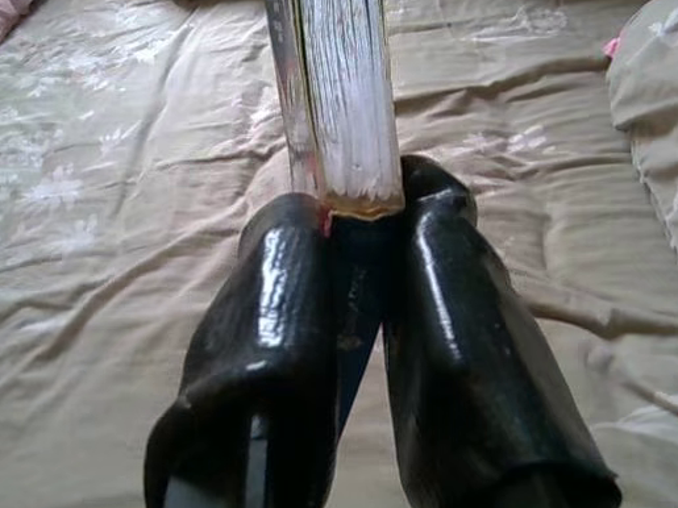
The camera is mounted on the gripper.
Nearer to camera: pixel (672,473), or pixel (216,195)? Pixel (672,473).
Need depth of pixel (36,184) from the camera. Answer in mm. 632 mm.
Estimate how far from the lens pixel (348,100) is. Answer in mm. 83 mm.
does the camera sit more than 300 mm from pixel (79,367)
Return a boolean. True
Depth ordering question: pixel (352,153) in front of pixel (9,394) relative to the camera? Return a boolean. True
how far away is pixel (79,367) from pixel (9,394)
Answer in mm. 58 mm.
